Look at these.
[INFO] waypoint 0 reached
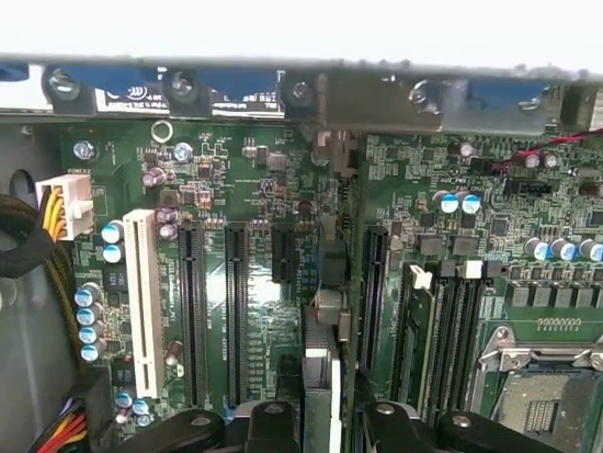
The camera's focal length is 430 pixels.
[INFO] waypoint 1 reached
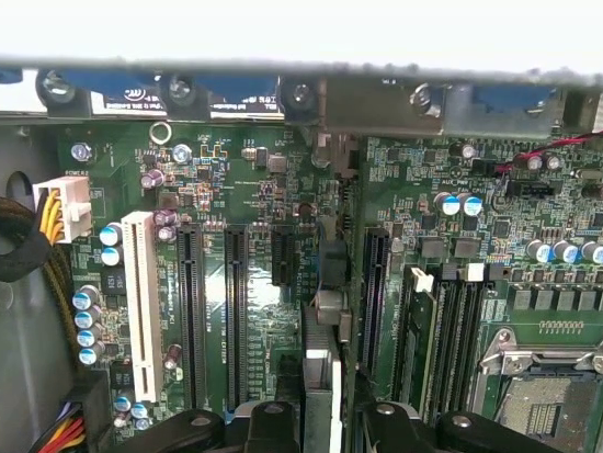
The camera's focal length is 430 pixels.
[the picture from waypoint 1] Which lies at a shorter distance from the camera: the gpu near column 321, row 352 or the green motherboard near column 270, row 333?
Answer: the gpu
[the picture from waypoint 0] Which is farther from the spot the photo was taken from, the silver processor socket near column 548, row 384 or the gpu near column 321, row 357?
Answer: the silver processor socket
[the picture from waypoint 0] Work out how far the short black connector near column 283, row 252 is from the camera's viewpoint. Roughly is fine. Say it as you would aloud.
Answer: nineteen centimetres
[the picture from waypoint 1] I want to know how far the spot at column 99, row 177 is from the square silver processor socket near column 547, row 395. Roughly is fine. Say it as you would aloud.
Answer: twenty-four centimetres
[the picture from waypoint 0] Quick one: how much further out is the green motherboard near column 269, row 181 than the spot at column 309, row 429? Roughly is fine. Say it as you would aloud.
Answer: six centimetres
